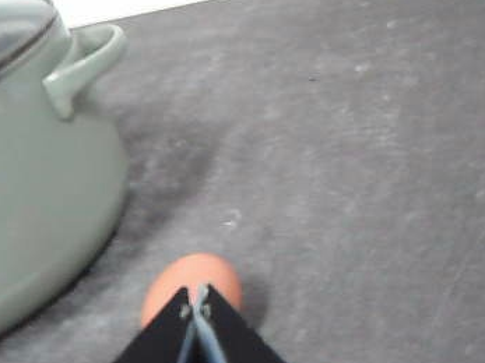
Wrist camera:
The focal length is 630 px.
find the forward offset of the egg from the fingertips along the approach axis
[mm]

148 mm

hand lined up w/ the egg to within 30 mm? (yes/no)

no

